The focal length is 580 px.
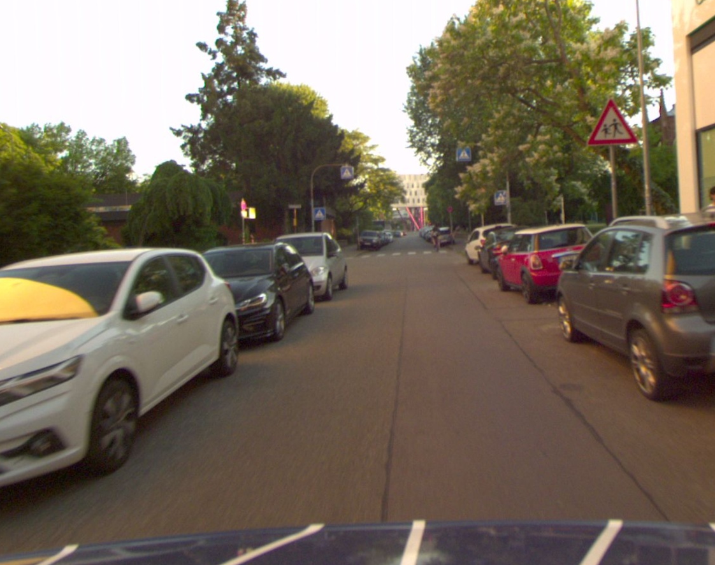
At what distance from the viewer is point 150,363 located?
16.2ft

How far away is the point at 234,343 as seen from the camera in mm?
7062

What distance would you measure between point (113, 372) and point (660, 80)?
19.5 metres

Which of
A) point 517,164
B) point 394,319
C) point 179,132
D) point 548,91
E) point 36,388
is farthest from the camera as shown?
point 179,132

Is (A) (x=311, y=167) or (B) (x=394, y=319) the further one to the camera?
(A) (x=311, y=167)

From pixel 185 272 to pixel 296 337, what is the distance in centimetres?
347

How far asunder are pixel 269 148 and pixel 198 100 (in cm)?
759

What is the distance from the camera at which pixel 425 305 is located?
12.0 meters

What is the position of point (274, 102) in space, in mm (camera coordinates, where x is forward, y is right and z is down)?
(44692, -6165, -13963)

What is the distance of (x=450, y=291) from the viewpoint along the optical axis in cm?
1512

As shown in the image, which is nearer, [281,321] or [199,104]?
[281,321]

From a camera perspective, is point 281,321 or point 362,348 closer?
point 362,348

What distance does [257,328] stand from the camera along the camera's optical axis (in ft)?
27.0

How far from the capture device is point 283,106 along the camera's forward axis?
42.9m

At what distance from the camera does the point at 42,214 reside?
1177cm

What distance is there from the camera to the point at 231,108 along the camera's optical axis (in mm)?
46772

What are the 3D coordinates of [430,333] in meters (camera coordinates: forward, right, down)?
(9.15, 1.19, 0.79)

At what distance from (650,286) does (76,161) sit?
77.0 metres

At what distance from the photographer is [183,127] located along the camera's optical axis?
4499 cm

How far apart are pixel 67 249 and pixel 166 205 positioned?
24.9 metres

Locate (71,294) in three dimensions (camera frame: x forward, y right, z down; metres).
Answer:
(4.93, -2.24, 0.08)

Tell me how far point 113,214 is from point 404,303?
39562 millimetres

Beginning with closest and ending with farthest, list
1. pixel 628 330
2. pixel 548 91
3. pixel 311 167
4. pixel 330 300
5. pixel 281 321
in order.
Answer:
pixel 628 330
pixel 281 321
pixel 330 300
pixel 548 91
pixel 311 167
